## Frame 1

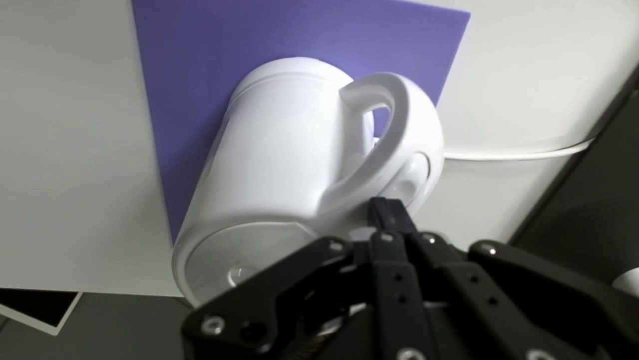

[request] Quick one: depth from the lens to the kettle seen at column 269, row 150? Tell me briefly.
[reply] Estimated at 8.1 inches.
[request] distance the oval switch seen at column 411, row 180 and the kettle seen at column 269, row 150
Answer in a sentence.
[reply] I get 3.2 inches.
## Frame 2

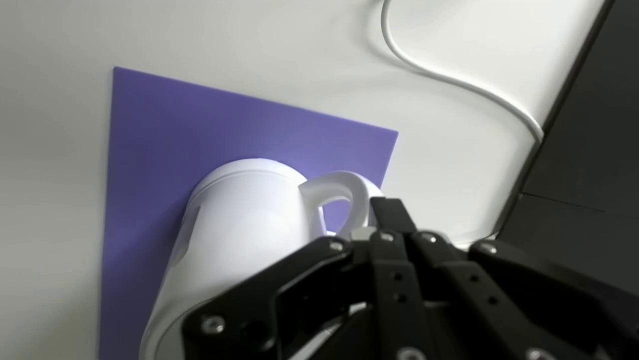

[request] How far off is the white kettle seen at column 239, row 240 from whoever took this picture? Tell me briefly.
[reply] Estimated at 8.9 inches.
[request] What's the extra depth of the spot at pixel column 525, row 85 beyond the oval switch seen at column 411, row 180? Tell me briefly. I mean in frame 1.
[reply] Close to 5.5 inches.
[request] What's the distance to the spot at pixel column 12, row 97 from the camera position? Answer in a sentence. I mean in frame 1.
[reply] It's roughly 13.3 inches from the lens.
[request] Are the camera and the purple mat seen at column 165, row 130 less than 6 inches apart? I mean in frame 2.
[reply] nope
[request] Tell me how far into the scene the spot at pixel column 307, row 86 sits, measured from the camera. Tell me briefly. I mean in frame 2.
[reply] 13.1 inches or so.
